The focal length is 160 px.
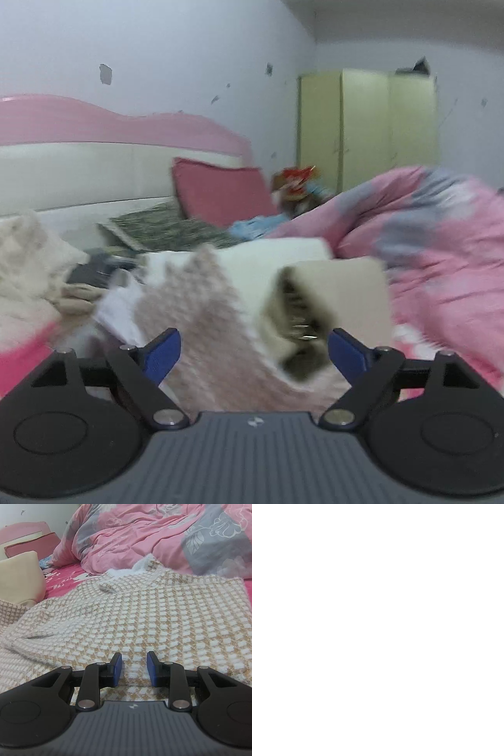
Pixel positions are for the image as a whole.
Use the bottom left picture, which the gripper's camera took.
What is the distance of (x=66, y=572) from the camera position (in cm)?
79.0

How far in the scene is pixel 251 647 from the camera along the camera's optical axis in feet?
0.347

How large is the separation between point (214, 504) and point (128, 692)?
56.3cm

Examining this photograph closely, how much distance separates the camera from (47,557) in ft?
3.700

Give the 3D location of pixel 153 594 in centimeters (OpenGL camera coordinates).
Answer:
(4.2, 5.4, -23.9)

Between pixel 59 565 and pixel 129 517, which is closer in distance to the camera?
pixel 129 517

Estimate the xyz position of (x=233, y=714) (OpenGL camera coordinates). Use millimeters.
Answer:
(39, -32, -44)

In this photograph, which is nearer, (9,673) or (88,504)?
(9,673)

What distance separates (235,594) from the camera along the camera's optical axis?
0.182m

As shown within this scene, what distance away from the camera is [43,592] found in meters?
0.480

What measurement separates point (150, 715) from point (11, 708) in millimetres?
55

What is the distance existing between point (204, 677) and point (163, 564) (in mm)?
307

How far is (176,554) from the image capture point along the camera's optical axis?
0.993 ft

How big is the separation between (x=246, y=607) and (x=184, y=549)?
0.200 m

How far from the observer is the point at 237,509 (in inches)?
8.18

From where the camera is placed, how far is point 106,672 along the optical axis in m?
0.095
